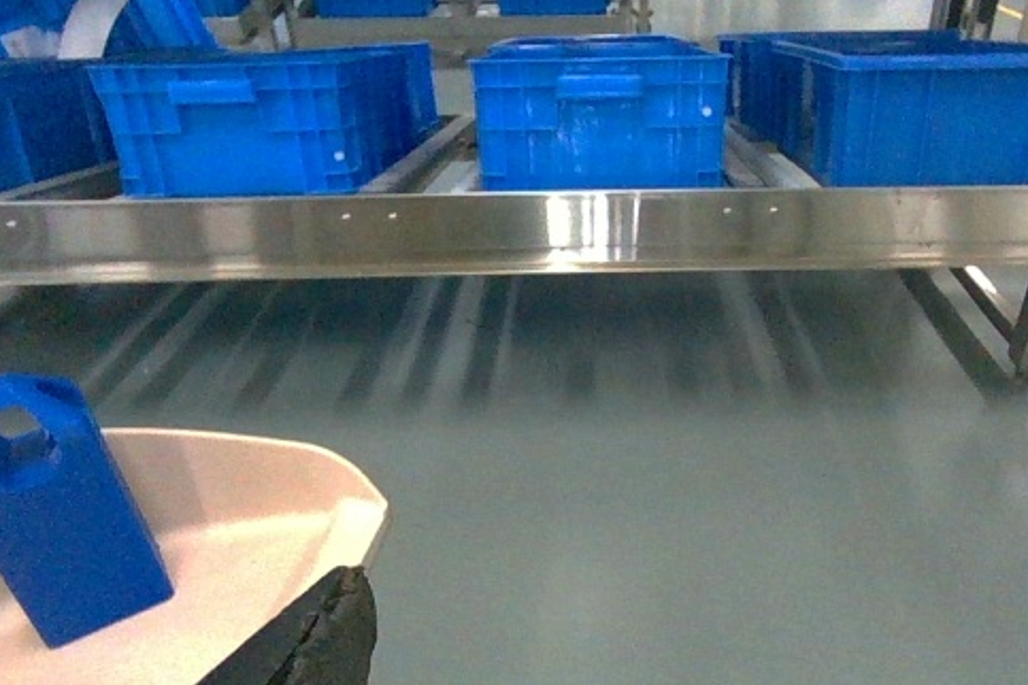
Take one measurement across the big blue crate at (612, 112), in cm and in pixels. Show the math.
Actual span: about 32.1 cm
Opposite edges: (478, 115), (723, 110)
Span in pixels = sqrt((723 - 478)^2 + (115 - 110)^2) = 245 px
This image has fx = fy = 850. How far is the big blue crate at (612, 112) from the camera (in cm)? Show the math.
Distance = focal length * actual span / span in pixels = 850 * 32.1 / 245 = 111.4 cm
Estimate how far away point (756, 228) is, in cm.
107.8
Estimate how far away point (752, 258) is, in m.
1.093
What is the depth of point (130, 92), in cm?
107.1
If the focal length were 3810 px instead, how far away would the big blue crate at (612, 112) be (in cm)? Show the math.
Distance = focal length * actual span / span in pixels = 3810 * 32.1 / 245 = 499.2 cm
